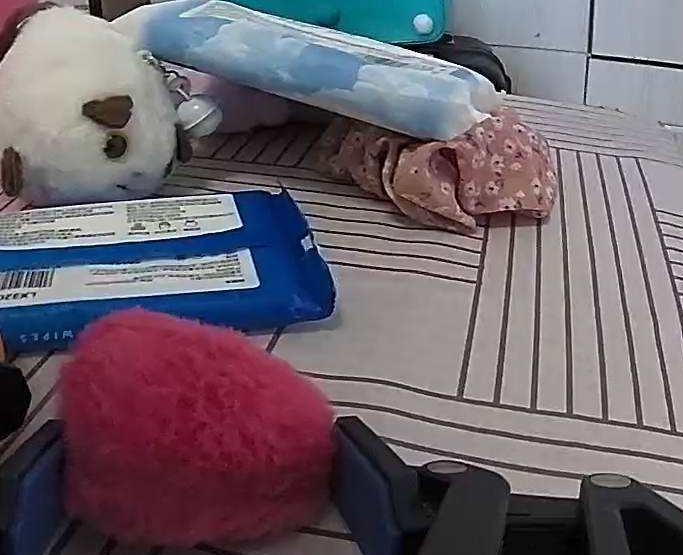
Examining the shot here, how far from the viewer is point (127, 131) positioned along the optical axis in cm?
26.0

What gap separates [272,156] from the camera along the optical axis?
0.340 m

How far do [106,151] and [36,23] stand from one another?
69 millimetres

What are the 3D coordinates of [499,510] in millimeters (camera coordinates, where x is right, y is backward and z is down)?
(21, -89, 29)

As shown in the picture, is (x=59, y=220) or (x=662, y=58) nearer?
(x=59, y=220)

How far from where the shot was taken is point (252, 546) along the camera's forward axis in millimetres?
152

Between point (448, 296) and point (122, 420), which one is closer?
point (122, 420)

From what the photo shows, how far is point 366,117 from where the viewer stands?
0.259 metres

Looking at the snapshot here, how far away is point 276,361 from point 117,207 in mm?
138

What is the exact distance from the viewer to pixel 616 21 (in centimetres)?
104.7

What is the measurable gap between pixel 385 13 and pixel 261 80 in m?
0.728

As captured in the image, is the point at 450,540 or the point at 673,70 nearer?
the point at 450,540

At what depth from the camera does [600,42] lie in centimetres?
106.9

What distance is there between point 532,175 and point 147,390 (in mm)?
191

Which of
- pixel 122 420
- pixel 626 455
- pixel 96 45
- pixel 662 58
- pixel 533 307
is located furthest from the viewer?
pixel 662 58

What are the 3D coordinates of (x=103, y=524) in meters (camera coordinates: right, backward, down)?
(-0.043, -0.130, 0.047)

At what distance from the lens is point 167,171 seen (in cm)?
28.4

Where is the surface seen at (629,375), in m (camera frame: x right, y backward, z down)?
(0.086, -0.207, 0.028)

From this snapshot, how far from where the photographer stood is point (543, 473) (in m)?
0.174

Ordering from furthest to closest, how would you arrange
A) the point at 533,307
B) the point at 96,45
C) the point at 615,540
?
the point at 96,45, the point at 533,307, the point at 615,540

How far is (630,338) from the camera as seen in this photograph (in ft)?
0.732

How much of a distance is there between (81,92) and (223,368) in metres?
0.159

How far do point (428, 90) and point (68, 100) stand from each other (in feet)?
0.417
